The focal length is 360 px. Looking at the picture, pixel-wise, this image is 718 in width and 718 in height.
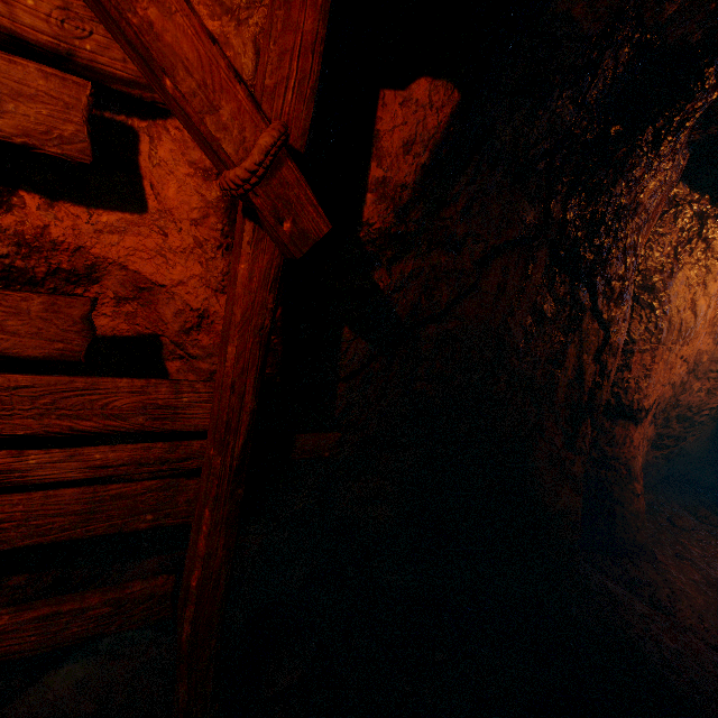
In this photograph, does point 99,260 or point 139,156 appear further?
point 99,260

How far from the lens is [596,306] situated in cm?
334

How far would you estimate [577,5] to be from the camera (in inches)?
76.1

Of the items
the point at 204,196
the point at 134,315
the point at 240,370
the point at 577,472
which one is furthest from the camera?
the point at 577,472

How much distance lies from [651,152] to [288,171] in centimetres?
313

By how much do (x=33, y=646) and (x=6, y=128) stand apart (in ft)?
6.61

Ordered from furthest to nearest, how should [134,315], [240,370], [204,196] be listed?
1. [134,315]
2. [204,196]
3. [240,370]

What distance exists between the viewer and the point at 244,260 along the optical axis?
1308 mm

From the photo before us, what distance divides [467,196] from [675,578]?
5084 mm

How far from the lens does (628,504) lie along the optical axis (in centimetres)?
447

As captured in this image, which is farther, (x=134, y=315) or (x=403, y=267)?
(x=403, y=267)

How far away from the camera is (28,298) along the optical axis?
124cm

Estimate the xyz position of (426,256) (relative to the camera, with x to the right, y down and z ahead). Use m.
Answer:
(0.46, -0.69, 2.41)

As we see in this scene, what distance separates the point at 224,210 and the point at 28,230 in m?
0.77

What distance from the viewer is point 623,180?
2.83 m

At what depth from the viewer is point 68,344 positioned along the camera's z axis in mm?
1327

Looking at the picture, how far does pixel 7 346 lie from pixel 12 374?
0.38 feet

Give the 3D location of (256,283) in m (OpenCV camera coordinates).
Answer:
(-0.39, -0.28, 1.35)

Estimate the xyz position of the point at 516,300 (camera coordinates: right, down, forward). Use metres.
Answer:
(1.28, -0.48, 2.91)

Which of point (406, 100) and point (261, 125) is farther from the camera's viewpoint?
point (406, 100)

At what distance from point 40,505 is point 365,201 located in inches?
78.2

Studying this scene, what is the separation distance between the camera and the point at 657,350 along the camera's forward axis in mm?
4340

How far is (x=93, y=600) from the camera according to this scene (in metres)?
1.62
